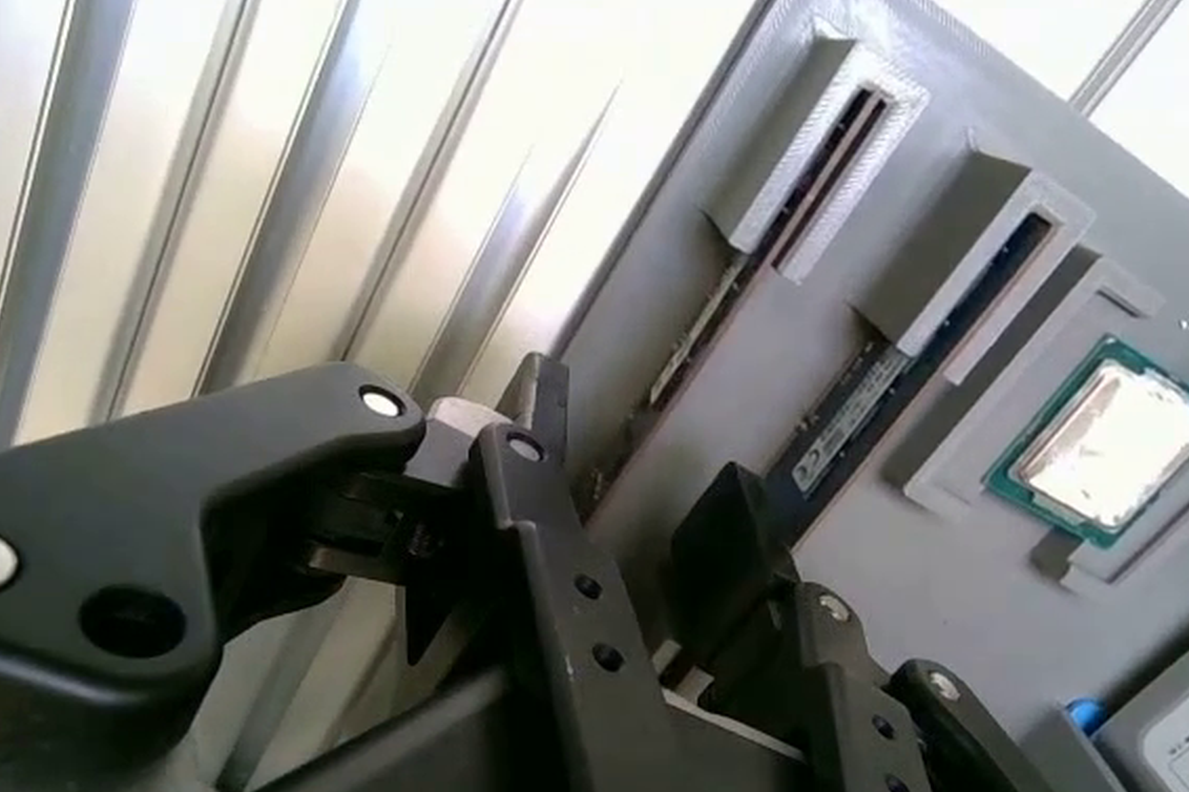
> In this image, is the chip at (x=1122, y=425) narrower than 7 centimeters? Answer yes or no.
Yes
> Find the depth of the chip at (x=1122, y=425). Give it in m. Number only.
0.166
